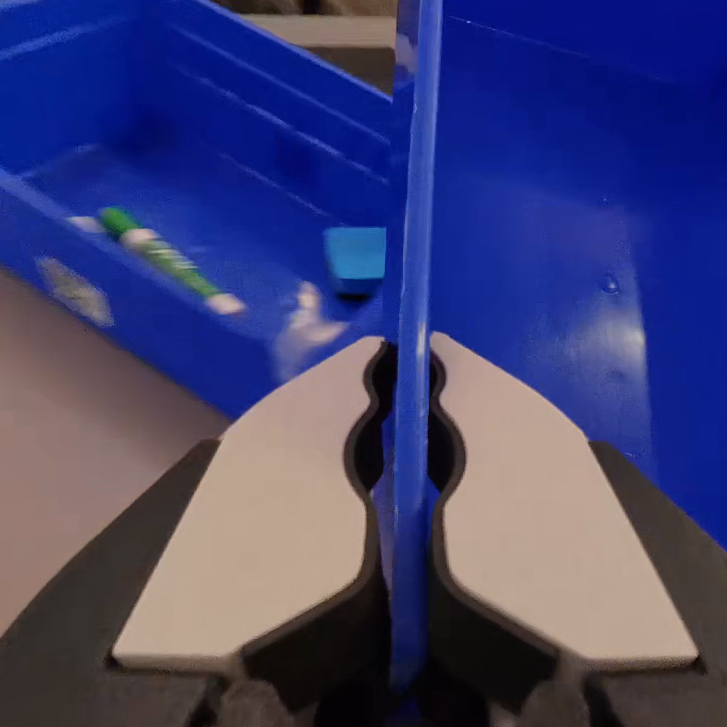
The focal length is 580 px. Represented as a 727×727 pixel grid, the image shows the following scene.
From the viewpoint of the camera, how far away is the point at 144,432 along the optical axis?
1.060ft

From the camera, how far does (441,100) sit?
0.821 ft

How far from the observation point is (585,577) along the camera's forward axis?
69 mm

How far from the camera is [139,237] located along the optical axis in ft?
1.122

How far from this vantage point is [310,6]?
2.106 m

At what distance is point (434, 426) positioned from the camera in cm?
10.0

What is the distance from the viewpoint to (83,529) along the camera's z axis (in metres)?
0.287
